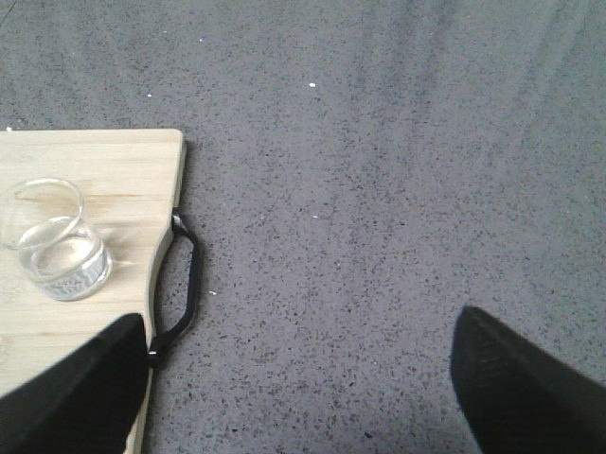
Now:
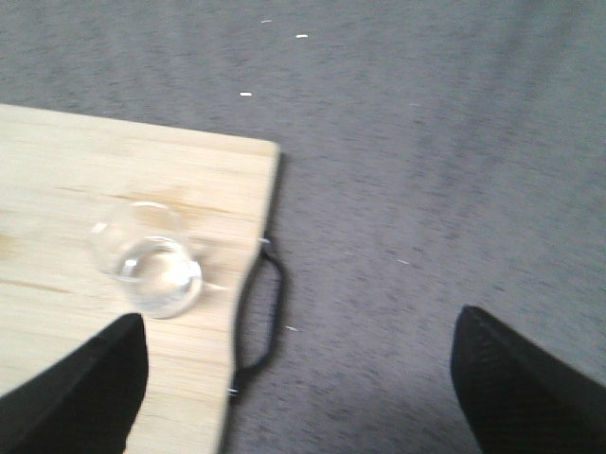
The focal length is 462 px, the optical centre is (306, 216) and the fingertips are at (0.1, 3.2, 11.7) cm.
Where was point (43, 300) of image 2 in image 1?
out of view
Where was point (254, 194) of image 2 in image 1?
[161, 176]
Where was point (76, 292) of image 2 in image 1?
out of view
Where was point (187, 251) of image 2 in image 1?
[96, 235]
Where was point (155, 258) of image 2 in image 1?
[62, 243]
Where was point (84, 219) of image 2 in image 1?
out of view
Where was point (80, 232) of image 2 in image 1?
out of view
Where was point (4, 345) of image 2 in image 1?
out of view
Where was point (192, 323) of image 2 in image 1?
[107, 298]
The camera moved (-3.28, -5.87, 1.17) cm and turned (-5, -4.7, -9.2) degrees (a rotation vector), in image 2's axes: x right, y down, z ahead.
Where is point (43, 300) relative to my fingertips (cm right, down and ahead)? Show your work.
In image 1: out of view, so can't triangulate
Estimated depth ≈ 28.7 cm
Right of the camera ≈ -16.2 cm
Down from the camera ≈ 5.1 cm
From the fingertips = (right, down, depth) - fingertips = (-16.2, 5.1, 28.7) - (0.1, 3.2, 11.7) = (-16.3, 1.9, 17.0) cm
Between the fingers? no
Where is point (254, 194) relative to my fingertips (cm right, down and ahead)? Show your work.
In image 1: (161, 176)
Lens distortion: small
Corrected for the turn = (161, 176) rotated by (5, 4.7, 9.2) degrees = (211, 117)
Disparity in y = 117 - 194 = -77 px
Pixels from centre = 117 - 216 = -99 px
Depth = (focal length * move down - pixels from centre * move ahead) / disparity = (462 * (-5.87) - (-99) * 1.17) / (-77) = (-2711.94 - (-115.83)) / (-77) = -2596.11 / (-77) = 33.7 cm
Right of the camera = (x - centre x) * depth / focal length = (254 - 306) * 33.7 / 462 = -3.8 cm
Down from the camera = (y - centre y) * depth / focal length = (194 - 216) * 33.7 / 462 = -1.6 cm
From the fingertips = (right, down, depth) - fingertips = (-3.8, -1.6, 33.7) - (0.1, 3.2, 11.7) = (-3.9, -4.8, 22.0) cm
Between the fingers? no
